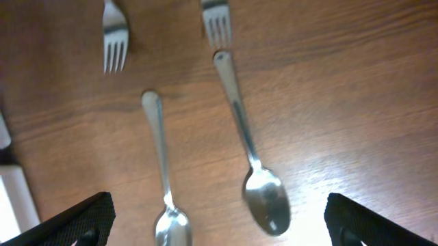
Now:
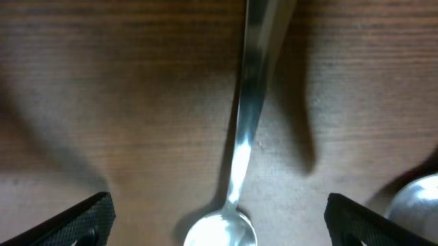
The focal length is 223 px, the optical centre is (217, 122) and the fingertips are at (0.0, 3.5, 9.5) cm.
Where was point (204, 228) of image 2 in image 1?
[161, 227]
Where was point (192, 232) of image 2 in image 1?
[157, 231]
